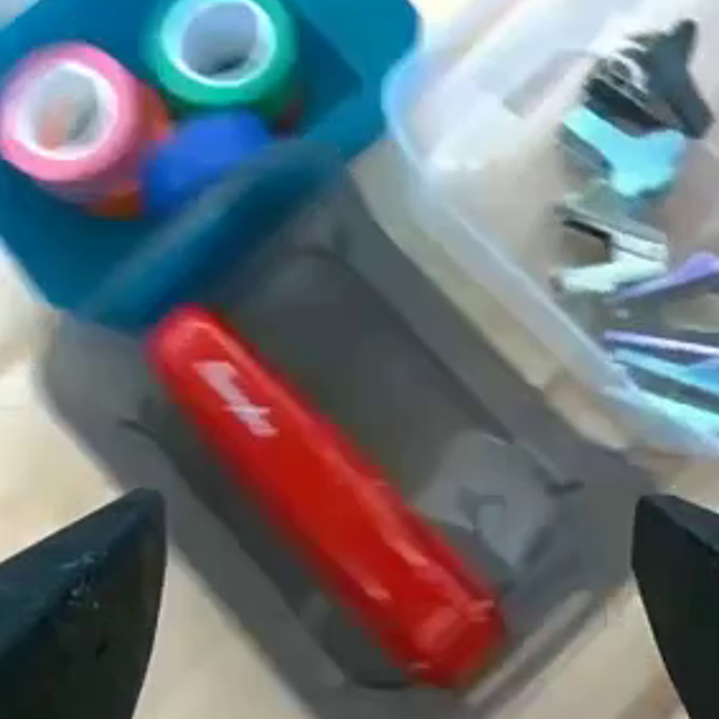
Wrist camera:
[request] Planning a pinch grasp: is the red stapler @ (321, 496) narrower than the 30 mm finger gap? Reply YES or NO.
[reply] NO
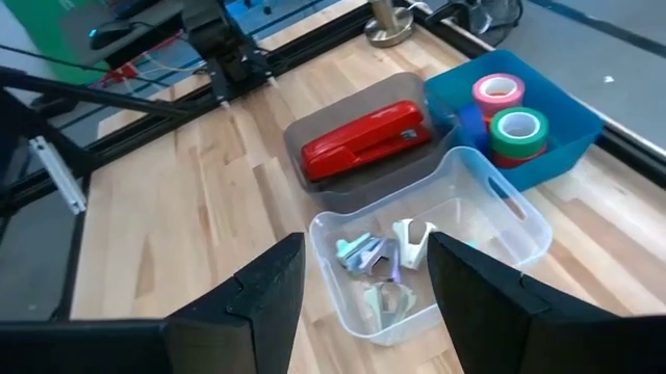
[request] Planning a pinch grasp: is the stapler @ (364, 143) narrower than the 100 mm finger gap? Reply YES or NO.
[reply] YES
